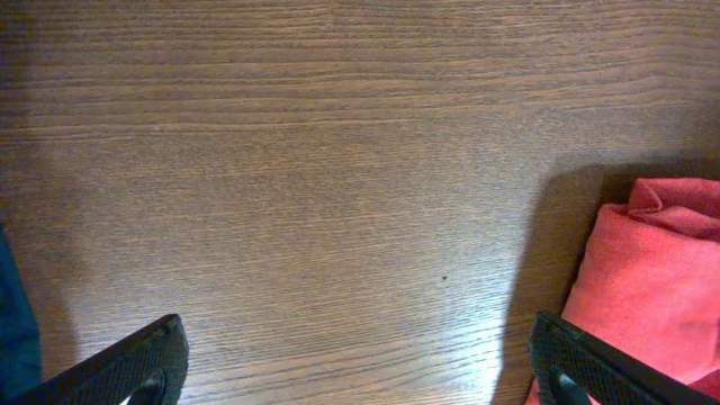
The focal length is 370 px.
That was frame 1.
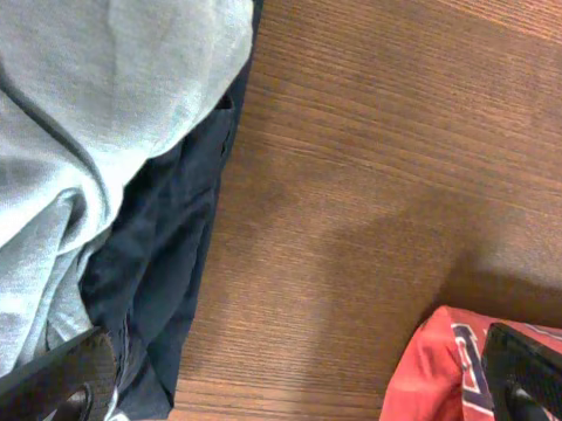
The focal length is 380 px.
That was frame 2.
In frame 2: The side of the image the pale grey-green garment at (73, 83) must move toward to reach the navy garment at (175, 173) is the right.
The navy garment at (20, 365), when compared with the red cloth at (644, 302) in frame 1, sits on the left.
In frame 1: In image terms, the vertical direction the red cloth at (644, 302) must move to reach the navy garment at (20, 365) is down.
